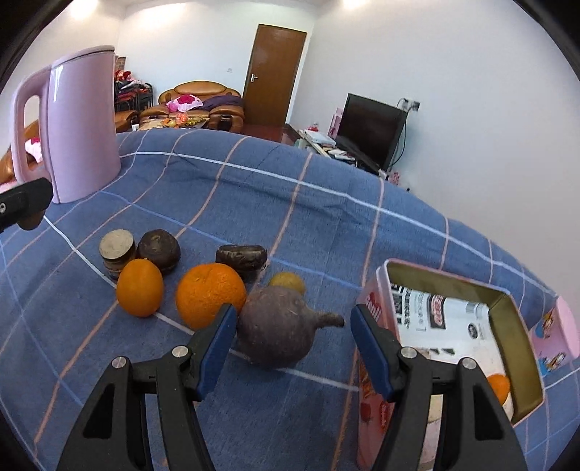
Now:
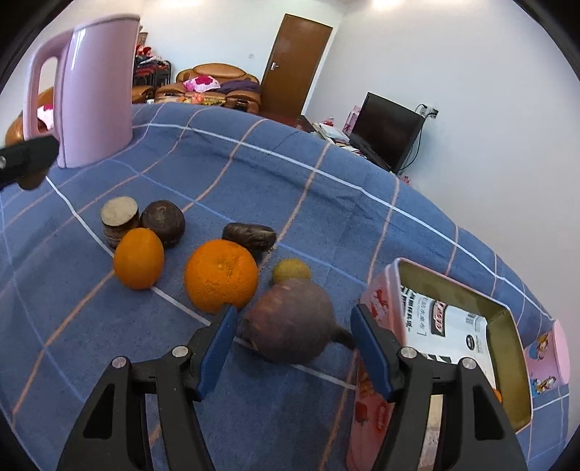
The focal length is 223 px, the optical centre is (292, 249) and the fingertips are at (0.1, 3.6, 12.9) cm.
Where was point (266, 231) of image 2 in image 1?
[256, 251]
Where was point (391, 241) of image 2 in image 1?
[382, 242]
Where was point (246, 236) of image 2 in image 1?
[238, 259]
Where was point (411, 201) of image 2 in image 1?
[398, 201]
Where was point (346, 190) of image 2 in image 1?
[332, 198]
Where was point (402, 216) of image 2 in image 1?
[390, 217]
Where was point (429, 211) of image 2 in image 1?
[417, 207]
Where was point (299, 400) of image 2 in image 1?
[304, 406]
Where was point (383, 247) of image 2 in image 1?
[374, 249]
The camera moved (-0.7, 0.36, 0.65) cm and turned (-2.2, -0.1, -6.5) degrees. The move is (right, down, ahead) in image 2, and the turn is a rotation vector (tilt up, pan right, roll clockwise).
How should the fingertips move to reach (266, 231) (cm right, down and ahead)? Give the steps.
In image 1: (256, 251)
Lens distortion: small
Without the rotation = (256, 251) rotated by (2.2, 0.1, 6.5) degrees = (257, 238)
Disparity in x = 257 − 266 = -9 px, too small to triangulate
Estimated depth ≈ 15.8 cm
Right of the camera = (x − centre x) × depth / focal length = (266 − 292) × 15.8 / 223 = -1.8 cm
Down from the camera = (y − centre y) × depth / focal length = (231 − 249) × 15.8 / 223 = -1.3 cm
Offset = (right, down, depth) − fingertips = (-1.8, -1.3, 15.8) − (0.1, 3.6, 12.9) = (-1.9, -4.9, 2.9) cm
Is that point where the fingertips would close? no
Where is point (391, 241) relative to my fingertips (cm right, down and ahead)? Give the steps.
In image 1: (382, 242)
Lens distortion: small
Without the rotation = (382, 242) rotated by (2.2, 0.1, 6.5) degrees = (383, 244)
Disparity in x = 383 − 391 = -8 px, too small to triangulate
Estimated depth ≈ 20.9 cm
Right of the camera ≈ 10.0 cm
Down from the camera ≈ -0.9 cm
Offset = (right, down, depth) − fingertips = (10.0, -0.9, 20.9) − (0.1, 3.6, 12.9) = (9.9, -4.5, 8.0) cm
Is that point where the fingertips would close? no
